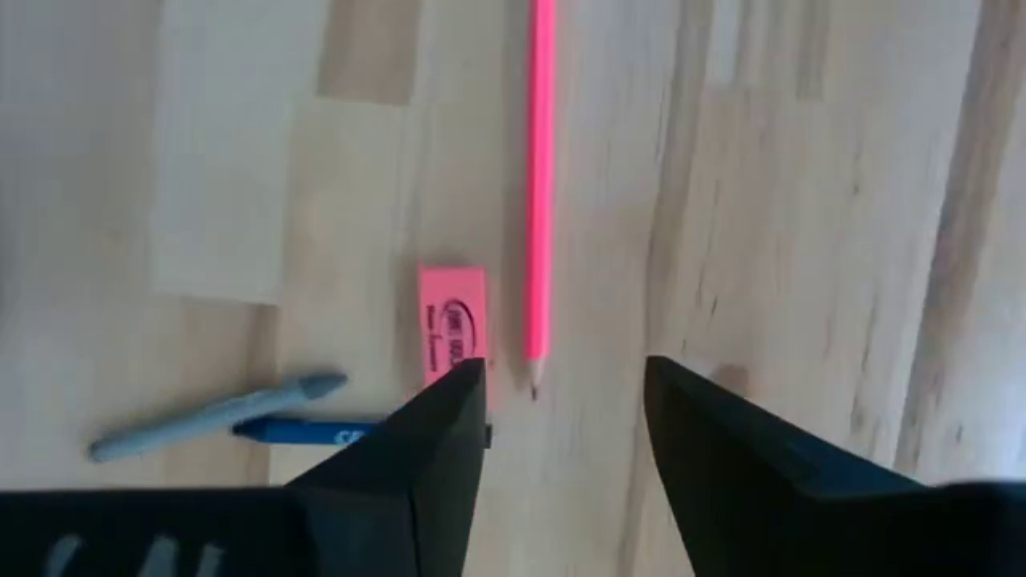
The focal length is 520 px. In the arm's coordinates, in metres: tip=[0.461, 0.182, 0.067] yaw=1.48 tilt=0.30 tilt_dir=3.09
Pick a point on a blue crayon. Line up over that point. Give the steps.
Blue crayon: at (305, 431)
Spot straight below the gripper: (556, 333)
Gap right in the picture ≈ -0.082 m
Gap up in the picture ≈ -0.032 m
Picture right, in the arm's axes = (cos(yaw), sin(yaw)) = (cos(1.48), sin(1.48)) = (0.091, 0.996)
Picture up, in the arm's axes = (-sin(yaw), cos(yaw)) = (-0.996, 0.091)
Move = gap right × picture right + gap up × picture up = -0.082 × (0.091, 0.996) + (-0.032) × (-0.996, 0.091) = (0.024, -0.085) m
Target = tip + move = (0.461, 0.182) + (0.024, -0.085) = (0.485, 0.097) m
Distance to move = √(0.024² + (-0.085)²) = 0.088 m
Lined up already (within 0.02 m)? 0.088 ≥ 0.02, so no
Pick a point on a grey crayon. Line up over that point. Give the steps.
Grey crayon: at (209, 415)
Spot straight below the gripper: (556, 333)
Gap right in the picture ≈ -0.114 m
Gap up in the picture ≈ -0.026 m
Picture right, in the arm's axes = (cos(yaw), sin(yaw)) = (cos(1.48), sin(1.48)) = (0.091, 0.996)
Picture up, in the arm's axes = (-sin(yaw), cos(yaw)) = (-0.996, 0.091)
Move = gap right × picture right + gap up × picture up = -0.114 × (0.091, 0.996) + (-0.026) × (-0.996, 0.091) = (0.016, -0.116) m
Target = tip + move = (0.461, 0.182) + (0.016, -0.116) = (0.477, 0.066) m
Distance to move = √(0.016² + (-0.116)²) = 0.117 m
Lined up already (within 0.02 m)? 0.117 ≥ 0.02, so no
